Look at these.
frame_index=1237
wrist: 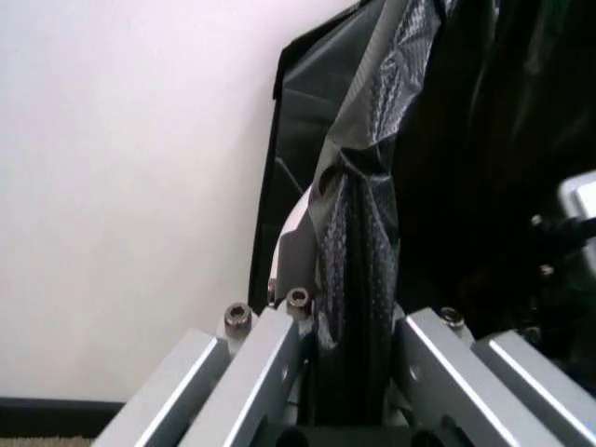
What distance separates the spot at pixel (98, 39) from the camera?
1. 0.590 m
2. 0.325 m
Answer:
2.
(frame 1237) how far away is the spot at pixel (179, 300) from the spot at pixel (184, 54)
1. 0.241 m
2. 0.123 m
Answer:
1.
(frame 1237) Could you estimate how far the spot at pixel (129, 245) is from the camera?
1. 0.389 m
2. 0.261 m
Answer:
1.
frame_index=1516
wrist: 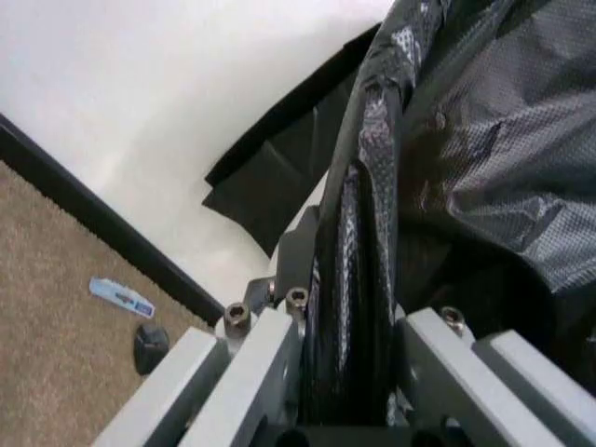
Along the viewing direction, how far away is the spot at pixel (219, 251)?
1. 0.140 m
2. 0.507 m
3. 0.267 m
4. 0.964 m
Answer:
2.
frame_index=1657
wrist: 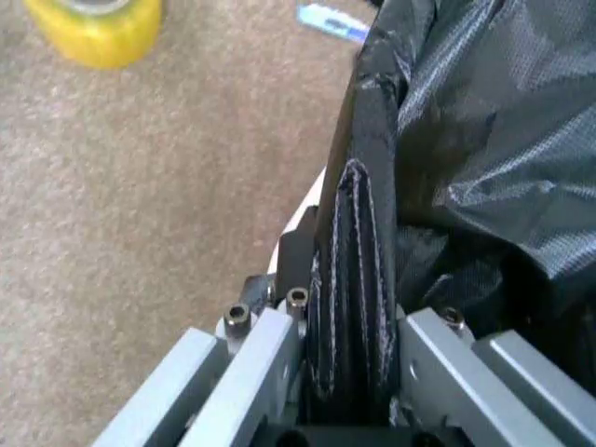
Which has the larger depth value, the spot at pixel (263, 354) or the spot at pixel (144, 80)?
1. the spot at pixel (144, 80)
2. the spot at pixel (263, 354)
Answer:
1.
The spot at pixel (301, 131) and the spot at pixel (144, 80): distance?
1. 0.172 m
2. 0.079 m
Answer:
1.
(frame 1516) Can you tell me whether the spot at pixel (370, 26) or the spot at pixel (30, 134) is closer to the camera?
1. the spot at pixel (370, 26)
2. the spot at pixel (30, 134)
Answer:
1.
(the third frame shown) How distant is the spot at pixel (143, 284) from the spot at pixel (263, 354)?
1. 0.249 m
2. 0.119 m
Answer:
1.
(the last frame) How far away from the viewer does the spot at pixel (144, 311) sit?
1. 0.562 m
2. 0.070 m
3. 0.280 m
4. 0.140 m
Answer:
3.
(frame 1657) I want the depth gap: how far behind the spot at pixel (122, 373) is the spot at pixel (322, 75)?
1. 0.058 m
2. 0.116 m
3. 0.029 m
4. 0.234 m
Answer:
2.
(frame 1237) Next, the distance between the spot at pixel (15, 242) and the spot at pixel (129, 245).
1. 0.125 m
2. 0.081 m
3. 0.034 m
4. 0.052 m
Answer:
1.
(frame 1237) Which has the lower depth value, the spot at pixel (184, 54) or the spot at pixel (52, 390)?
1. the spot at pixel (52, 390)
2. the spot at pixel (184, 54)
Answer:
2.
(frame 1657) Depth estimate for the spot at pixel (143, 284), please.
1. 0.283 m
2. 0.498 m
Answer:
1.
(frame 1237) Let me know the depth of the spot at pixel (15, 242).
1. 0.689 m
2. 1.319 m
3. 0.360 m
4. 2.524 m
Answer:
3.
